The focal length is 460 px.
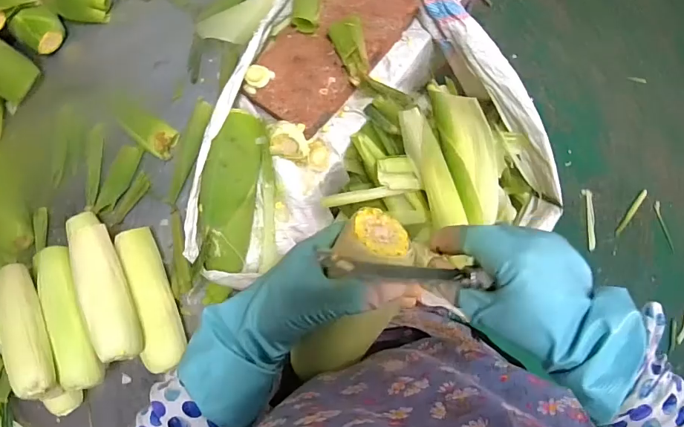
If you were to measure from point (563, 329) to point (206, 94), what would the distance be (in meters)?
0.513

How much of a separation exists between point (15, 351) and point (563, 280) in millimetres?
563

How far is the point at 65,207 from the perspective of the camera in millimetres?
600

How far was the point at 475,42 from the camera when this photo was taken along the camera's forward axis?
22.04 inches

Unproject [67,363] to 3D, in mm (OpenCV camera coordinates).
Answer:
(-336, 176, 465)

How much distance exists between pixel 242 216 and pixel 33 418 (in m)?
0.519

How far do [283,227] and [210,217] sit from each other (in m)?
0.097

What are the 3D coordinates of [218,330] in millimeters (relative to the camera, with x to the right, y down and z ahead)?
(-97, 92, 344)

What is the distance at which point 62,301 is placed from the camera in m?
0.482

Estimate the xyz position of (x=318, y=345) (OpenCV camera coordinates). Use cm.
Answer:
(-2.0, 11.6, 39.1)

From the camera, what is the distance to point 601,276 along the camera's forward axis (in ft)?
4.534

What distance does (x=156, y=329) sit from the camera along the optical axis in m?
0.516

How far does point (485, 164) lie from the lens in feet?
1.907

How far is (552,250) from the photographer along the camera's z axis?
300mm

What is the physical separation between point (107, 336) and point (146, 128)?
284 mm

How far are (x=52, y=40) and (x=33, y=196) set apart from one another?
0.865 ft

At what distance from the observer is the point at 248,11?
560 millimetres

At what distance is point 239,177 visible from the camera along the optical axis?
0.517 metres
